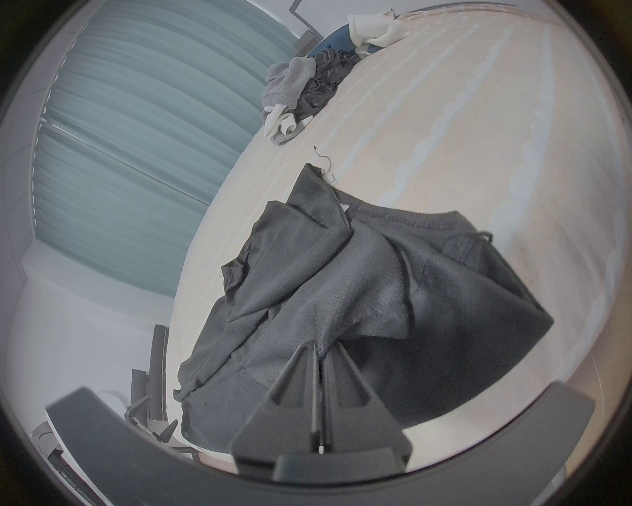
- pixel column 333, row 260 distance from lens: 0.120 meters.
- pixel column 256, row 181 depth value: 0.392 meters.
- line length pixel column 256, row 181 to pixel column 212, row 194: 1.409 meters.
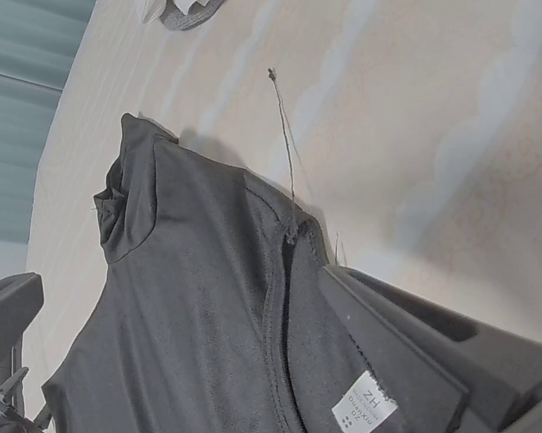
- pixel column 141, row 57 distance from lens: 0.340 meters.
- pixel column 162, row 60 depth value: 0.290 meters.
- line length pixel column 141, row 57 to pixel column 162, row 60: 0.083 meters.
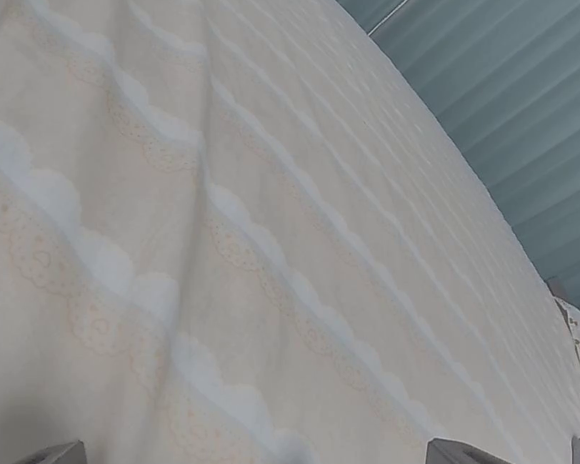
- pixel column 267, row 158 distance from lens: 0.227 meters.
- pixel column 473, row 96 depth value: 1.343 meters.
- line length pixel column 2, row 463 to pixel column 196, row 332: 0.077 meters.
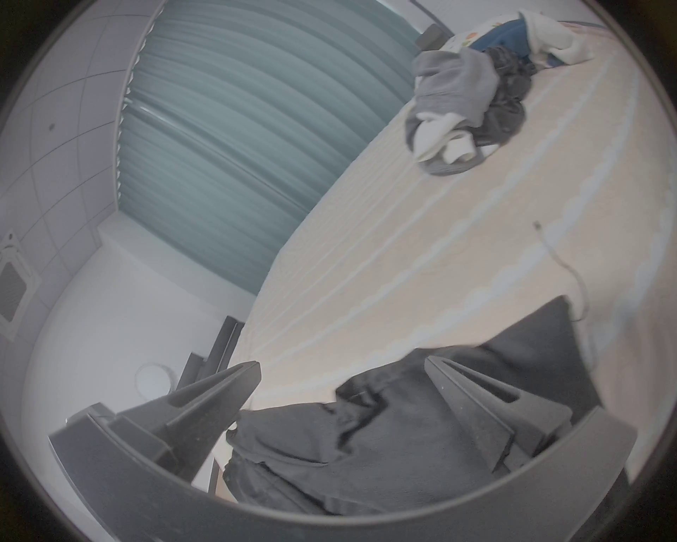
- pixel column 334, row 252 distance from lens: 0.434 meters.
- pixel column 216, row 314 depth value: 2.146 meters.
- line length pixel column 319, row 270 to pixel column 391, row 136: 0.615 meters.
